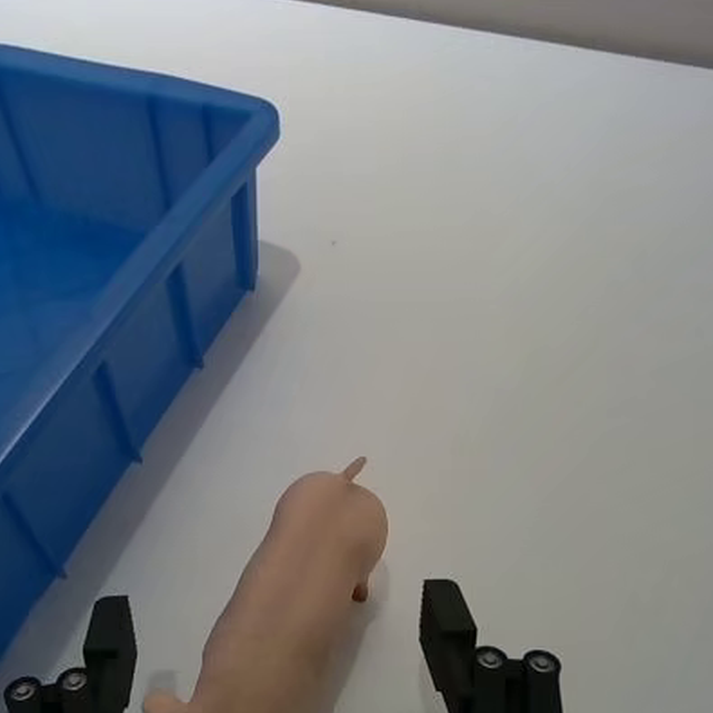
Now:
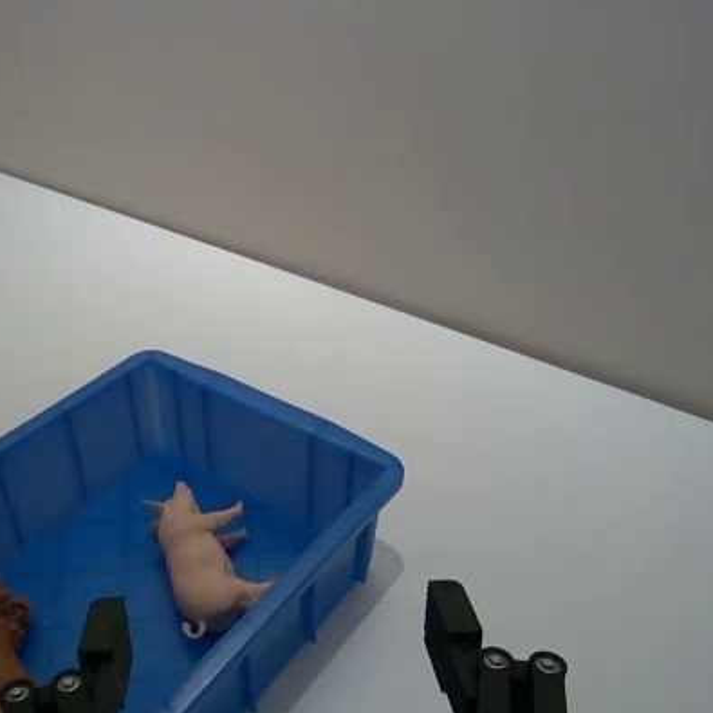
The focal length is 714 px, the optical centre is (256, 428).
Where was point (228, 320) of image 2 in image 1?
[32, 32]
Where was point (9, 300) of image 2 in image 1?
out of view
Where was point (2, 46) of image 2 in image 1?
out of view
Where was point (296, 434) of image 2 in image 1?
[128, 101]
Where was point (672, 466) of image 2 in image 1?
[594, 105]
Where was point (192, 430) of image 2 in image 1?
out of view
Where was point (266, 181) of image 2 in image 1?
out of view
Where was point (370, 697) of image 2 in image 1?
[283, 416]
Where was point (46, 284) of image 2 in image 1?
out of view
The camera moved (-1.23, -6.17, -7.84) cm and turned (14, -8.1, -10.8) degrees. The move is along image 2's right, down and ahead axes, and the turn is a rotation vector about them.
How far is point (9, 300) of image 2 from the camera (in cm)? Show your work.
In image 1: out of view, so can't triangulate
Depth ≈ 62.3 cm
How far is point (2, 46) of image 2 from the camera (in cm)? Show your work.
In image 1: out of view, so can't triangulate
Depth ≈ 76.0 cm
